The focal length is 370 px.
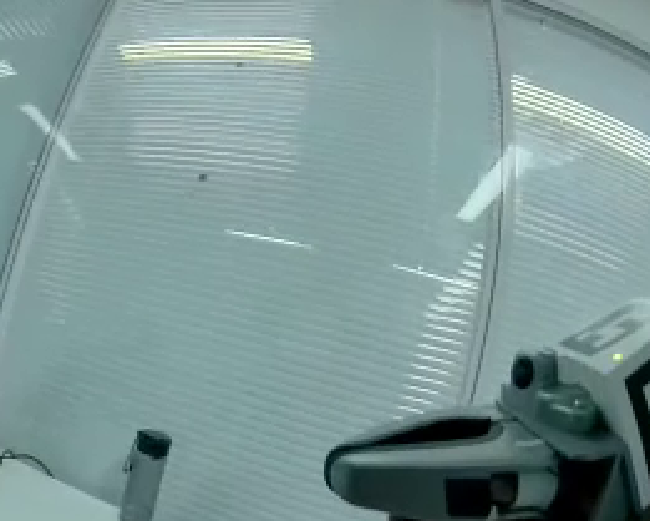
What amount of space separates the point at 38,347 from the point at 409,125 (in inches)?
42.79

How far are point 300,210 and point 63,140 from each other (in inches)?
28.63

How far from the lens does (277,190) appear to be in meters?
0.90

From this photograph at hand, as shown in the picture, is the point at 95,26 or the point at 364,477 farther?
the point at 95,26

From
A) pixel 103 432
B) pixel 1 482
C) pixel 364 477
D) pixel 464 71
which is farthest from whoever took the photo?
pixel 464 71

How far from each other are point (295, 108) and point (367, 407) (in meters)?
0.73

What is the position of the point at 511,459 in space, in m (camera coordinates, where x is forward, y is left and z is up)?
(0.143, -0.081, -0.074)

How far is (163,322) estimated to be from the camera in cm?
78.3

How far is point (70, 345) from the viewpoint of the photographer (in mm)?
747

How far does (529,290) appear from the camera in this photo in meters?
0.87

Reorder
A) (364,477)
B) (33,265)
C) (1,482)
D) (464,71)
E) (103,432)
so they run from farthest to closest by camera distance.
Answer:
1. (464,71)
2. (33,265)
3. (103,432)
4. (1,482)
5. (364,477)

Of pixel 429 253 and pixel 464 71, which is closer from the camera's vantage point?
pixel 429 253

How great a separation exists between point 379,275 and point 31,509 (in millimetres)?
861

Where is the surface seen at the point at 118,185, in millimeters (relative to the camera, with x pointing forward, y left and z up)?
(889, 515, 219)

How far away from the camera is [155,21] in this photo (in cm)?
108.6

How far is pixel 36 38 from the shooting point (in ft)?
2.65

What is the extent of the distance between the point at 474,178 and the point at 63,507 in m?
1.16

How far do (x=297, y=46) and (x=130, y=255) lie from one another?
738 millimetres

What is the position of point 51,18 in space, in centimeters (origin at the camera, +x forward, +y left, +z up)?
(85.1, 69.8, 76.2)

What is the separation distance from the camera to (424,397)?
0.78 metres

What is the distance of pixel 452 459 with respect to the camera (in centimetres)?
14.6

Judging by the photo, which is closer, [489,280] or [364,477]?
[364,477]

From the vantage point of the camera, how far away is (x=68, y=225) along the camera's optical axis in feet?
2.78
